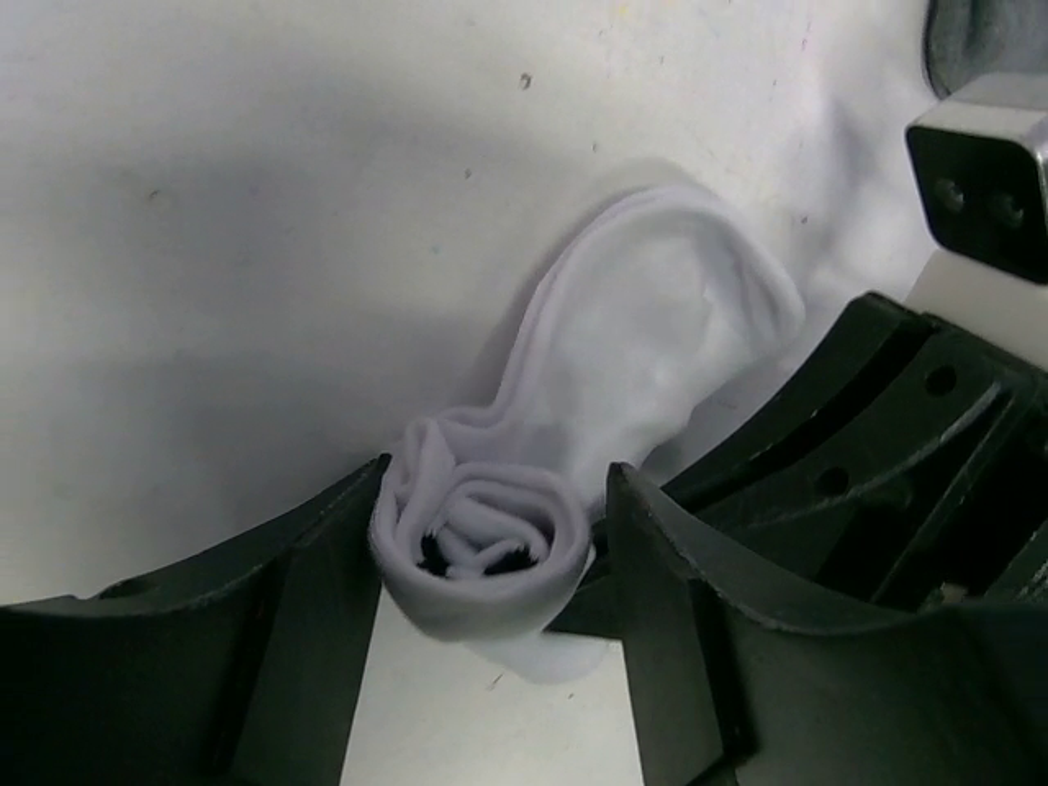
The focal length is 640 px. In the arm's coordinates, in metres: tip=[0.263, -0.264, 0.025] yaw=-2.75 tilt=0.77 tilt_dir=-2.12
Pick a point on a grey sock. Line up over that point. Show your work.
Grey sock: at (973, 36)
Where the gripper would land: (496, 473)
Error right in the image ≈ 0.192 m
Error up in the image ≈ 0.097 m
Image right, in the arm's axes = (cos(yaw), sin(yaw)) = (cos(-2.75), sin(-2.75)) = (-0.924, -0.382)
Image up, in the arm's axes = (-sin(yaw), cos(yaw)) = (0.382, -0.924)
Move = error right · image right + error up · image up = 0.192 · (-0.924, -0.382) + 0.097 · (0.382, -0.924) = (-0.140, -0.163) m
Target = tip + move = (0.263, -0.264) + (-0.140, -0.163) = (0.123, -0.427) m
Length of the move = √((-0.140)² + (-0.163)²) = 0.215 m
Already lined up (within 0.02 m)? 0.215 ≥ 0.02, so no
